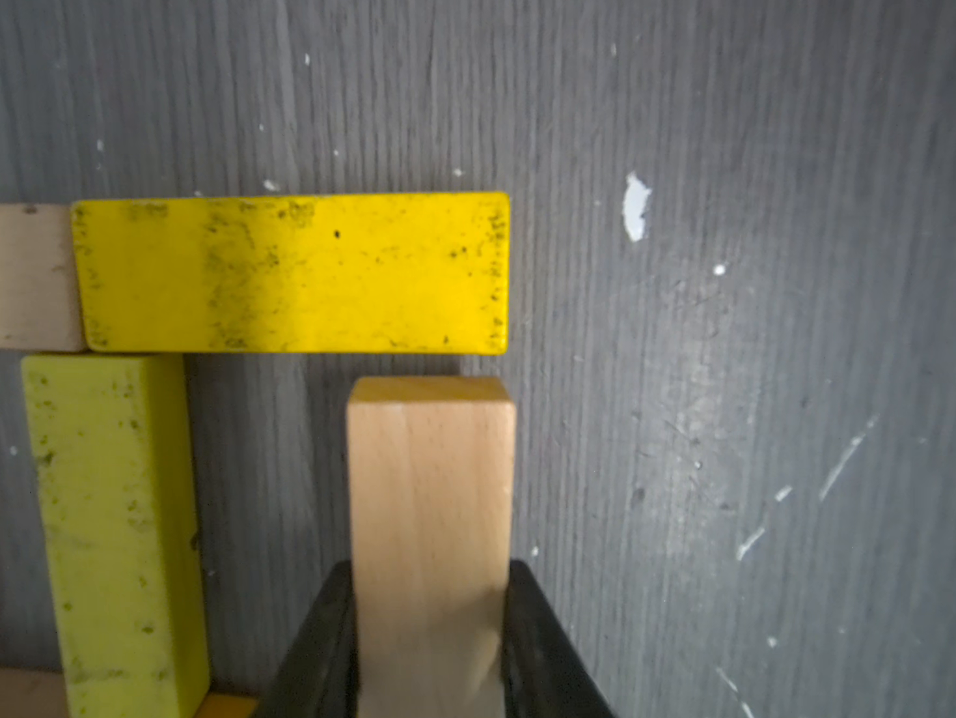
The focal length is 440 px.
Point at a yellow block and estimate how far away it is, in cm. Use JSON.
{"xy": [356, 271], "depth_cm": 8.8}
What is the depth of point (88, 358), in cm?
9.4
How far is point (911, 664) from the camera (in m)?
0.105
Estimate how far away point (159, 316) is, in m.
0.092
